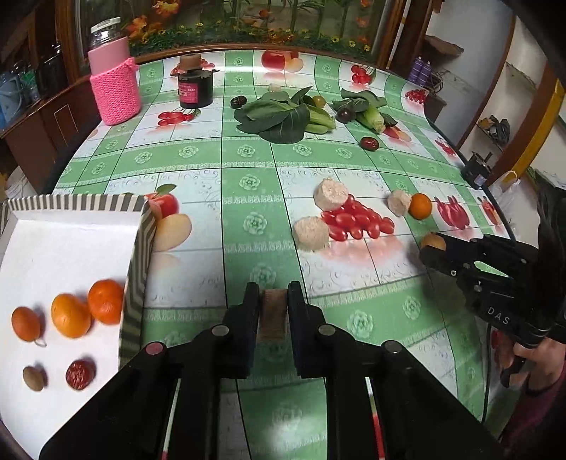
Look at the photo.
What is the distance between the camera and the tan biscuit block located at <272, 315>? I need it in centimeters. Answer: About 11.6 cm
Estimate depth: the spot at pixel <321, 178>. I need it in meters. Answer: About 0.228 m
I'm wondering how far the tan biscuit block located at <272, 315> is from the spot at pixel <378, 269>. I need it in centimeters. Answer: About 11.1 cm
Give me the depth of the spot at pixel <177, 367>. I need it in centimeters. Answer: About 6.4 cm
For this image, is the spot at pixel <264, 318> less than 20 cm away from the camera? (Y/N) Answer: Y
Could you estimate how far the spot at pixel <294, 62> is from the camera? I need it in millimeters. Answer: About 364 mm
